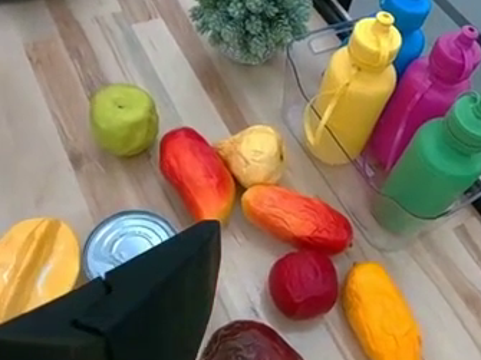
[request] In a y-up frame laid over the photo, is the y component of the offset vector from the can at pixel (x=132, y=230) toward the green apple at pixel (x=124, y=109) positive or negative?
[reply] positive
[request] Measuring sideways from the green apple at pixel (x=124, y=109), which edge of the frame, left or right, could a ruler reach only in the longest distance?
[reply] right
